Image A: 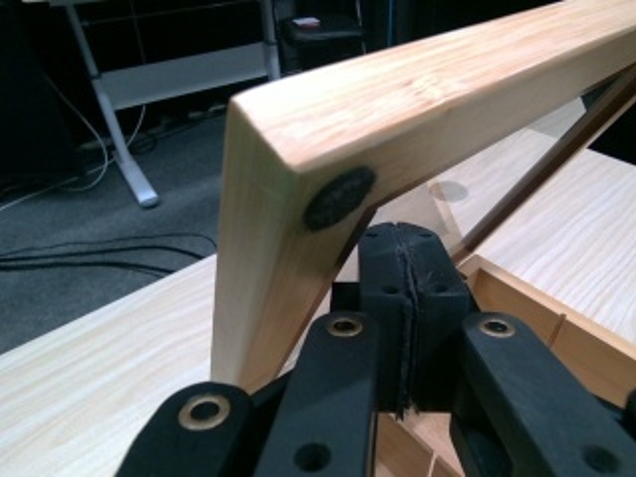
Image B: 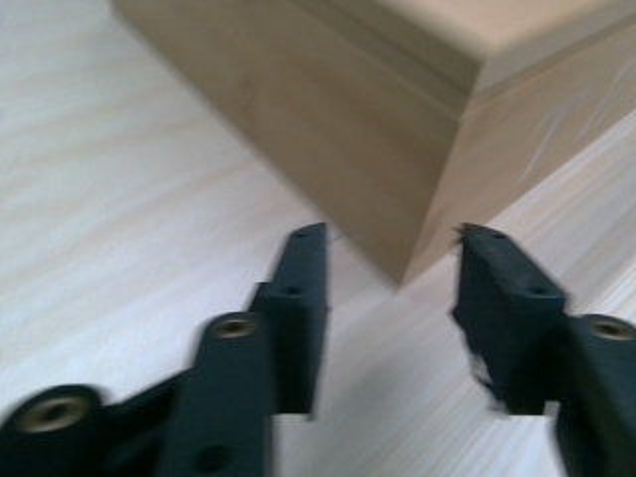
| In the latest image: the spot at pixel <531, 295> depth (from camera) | 0.07m |
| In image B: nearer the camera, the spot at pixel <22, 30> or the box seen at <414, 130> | the box seen at <414, 130> |
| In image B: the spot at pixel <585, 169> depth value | 0.19m |
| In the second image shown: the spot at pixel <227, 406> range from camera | 0.06m |
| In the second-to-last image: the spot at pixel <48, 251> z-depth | 1.52m |
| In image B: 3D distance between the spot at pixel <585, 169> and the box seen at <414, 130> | 0.13m |
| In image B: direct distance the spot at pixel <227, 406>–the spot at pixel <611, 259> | 0.16m |
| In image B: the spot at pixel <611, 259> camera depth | 0.16m |
